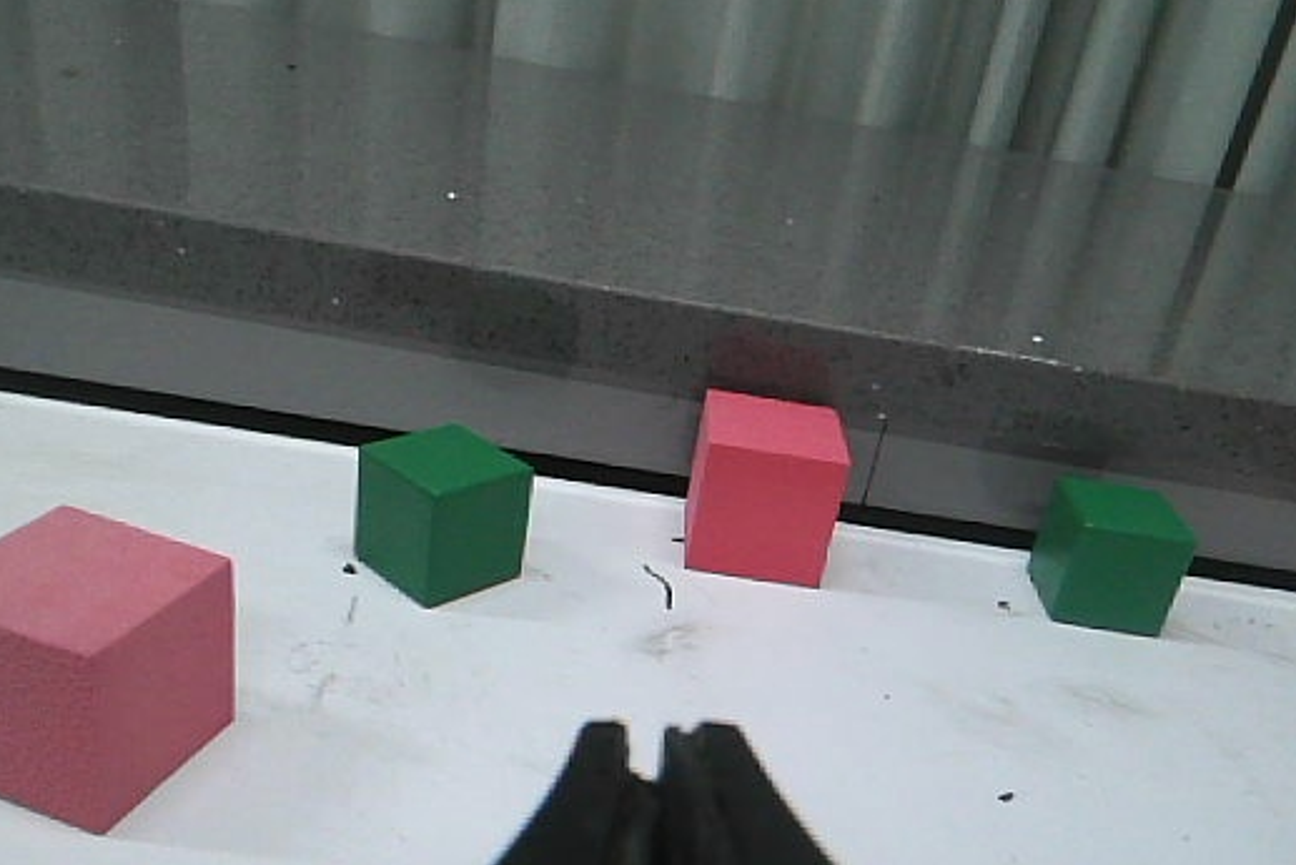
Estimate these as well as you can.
<question>Say whether the green cube at pixel (442, 512) appears up or down from the pink-red cube at pixel (73, 658) in the image.</question>
<answer>up</answer>
<question>As the image shows it, is the pink-red cube at pixel (73, 658) left or right of the green cube at pixel (442, 512)?</question>
<answer>left</answer>
<question>Does the green cube at pixel (442, 512) measure more than 4 cm in width? Reply YES or NO.</question>
<answer>YES</answer>
